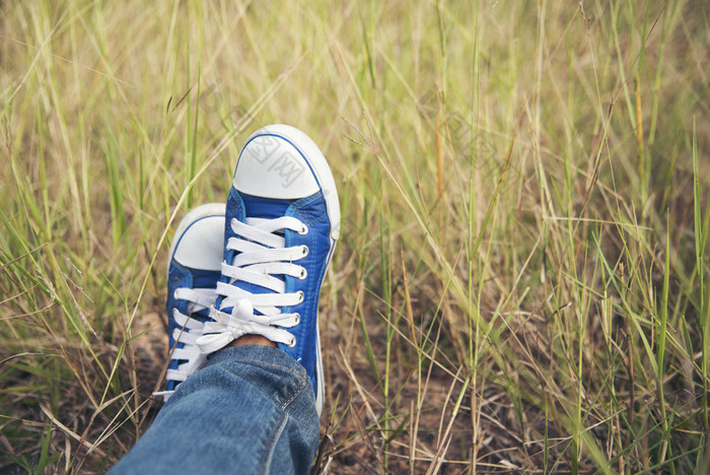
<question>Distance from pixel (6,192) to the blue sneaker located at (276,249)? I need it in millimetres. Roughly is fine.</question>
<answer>265</answer>
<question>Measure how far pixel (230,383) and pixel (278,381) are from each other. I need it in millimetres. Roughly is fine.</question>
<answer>40</answer>
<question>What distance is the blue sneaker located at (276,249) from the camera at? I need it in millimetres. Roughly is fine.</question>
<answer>531</answer>
